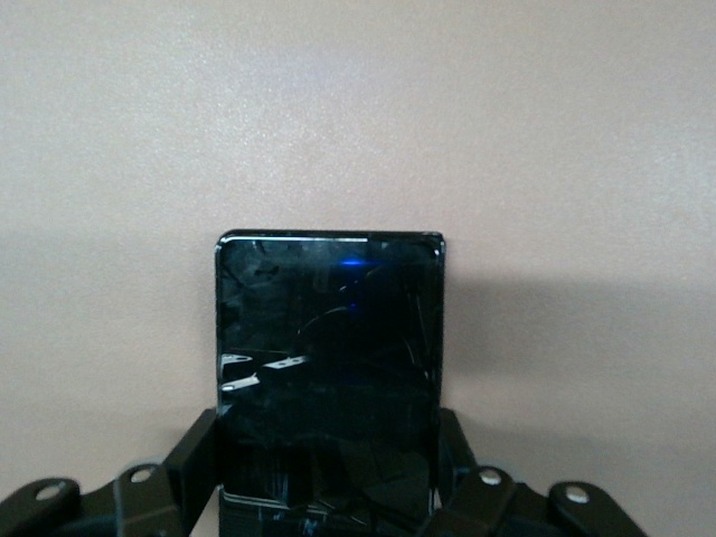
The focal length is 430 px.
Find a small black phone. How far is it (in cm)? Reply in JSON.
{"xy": [329, 316], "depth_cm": 13.9}
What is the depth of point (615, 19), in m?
0.135
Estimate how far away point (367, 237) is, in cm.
13.8
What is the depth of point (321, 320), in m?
0.140
